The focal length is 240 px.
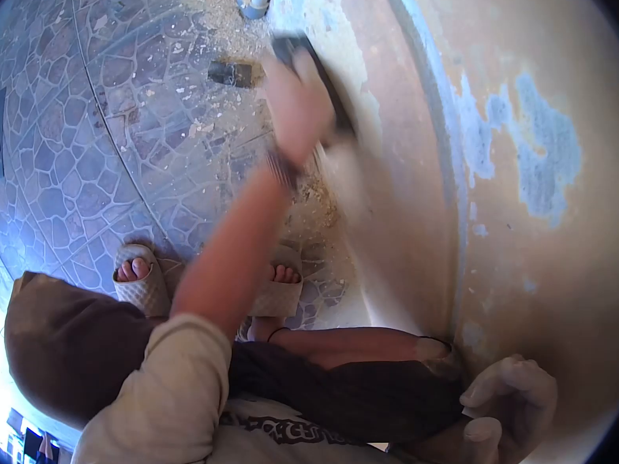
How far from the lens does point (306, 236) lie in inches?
18.47

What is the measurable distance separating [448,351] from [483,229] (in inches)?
6.09

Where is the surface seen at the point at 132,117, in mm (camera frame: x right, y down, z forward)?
(-287, -188, 285)

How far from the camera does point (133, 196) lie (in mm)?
335

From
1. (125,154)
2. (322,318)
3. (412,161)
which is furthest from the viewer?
(322,318)

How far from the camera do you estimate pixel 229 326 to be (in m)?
0.225

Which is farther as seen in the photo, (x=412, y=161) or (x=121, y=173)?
(x=121, y=173)

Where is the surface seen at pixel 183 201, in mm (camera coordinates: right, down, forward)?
(-214, -51, 371)

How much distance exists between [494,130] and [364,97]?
0.136m

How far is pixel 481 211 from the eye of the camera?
0.131m

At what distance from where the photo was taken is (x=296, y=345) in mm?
379

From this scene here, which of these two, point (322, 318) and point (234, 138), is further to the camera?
point (322, 318)

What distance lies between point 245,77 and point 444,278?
37.4 centimetres

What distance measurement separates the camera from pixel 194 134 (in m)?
0.333

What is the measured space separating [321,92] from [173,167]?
275 millimetres

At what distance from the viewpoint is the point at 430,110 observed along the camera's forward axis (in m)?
0.135

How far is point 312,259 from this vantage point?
49.8cm

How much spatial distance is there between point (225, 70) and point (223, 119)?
3.30 inches

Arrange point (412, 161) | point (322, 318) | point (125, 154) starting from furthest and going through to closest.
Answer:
point (322, 318), point (125, 154), point (412, 161)

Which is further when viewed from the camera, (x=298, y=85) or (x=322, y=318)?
(x=322, y=318)

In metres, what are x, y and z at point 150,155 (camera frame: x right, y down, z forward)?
(-0.260, -0.126, 0.322)

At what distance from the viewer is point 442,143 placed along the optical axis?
14.6 cm

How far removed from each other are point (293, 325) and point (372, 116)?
49.5cm
